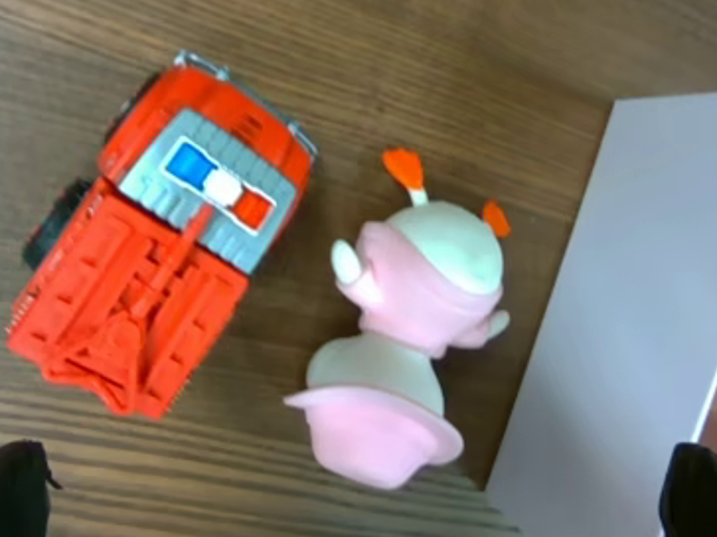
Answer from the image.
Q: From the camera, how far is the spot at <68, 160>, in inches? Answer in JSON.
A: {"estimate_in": 8.5}
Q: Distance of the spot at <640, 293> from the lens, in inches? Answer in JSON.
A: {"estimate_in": 9.5}
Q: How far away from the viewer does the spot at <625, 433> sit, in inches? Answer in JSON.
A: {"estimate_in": 9.0}
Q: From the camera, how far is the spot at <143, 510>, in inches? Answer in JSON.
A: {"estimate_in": 9.7}
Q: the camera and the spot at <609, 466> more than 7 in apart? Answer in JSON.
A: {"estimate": true}
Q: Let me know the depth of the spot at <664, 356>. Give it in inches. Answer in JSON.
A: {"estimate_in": 8.7}
